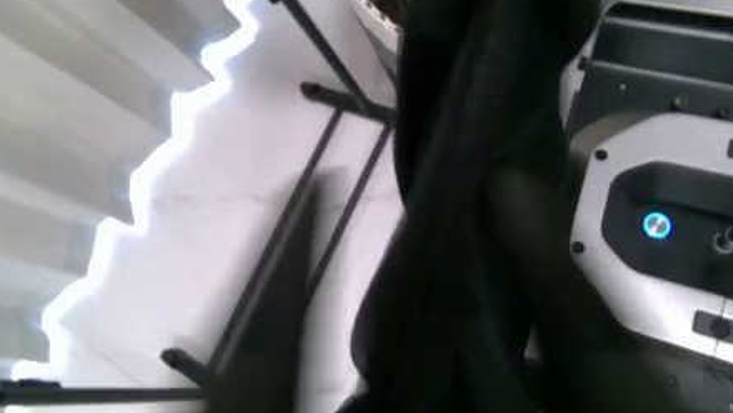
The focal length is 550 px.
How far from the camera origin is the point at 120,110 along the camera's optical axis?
55.24 inches

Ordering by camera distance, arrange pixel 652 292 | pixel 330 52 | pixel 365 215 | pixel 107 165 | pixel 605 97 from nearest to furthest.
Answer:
pixel 652 292 → pixel 605 97 → pixel 330 52 → pixel 365 215 → pixel 107 165

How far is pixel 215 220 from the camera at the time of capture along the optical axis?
1.38 metres

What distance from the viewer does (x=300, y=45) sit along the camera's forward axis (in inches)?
57.57

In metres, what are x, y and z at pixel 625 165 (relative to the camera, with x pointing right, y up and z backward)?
(0.159, 0.025, -0.330)

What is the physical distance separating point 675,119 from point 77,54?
132.4 centimetres

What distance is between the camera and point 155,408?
126.8 cm

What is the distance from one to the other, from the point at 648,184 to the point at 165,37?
1375mm

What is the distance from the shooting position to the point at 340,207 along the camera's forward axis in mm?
1286

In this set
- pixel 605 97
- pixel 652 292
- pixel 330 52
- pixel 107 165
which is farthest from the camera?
pixel 107 165

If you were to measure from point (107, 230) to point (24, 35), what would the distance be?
54.3 cm

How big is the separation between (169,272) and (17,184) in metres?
0.41

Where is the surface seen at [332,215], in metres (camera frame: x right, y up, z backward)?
(-0.077, -0.021, -1.276)

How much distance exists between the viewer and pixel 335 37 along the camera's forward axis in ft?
4.62

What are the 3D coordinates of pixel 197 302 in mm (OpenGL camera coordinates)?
(-410, -234, -1327)

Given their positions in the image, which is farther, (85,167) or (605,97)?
(85,167)

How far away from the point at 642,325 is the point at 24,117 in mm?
1351

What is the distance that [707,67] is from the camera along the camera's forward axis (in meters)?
0.35

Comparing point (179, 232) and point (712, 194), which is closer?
point (712, 194)

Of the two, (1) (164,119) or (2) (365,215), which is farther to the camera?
(1) (164,119)

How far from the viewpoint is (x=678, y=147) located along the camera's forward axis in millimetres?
326

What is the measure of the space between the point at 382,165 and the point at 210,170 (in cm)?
47.5

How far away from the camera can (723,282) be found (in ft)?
1.03
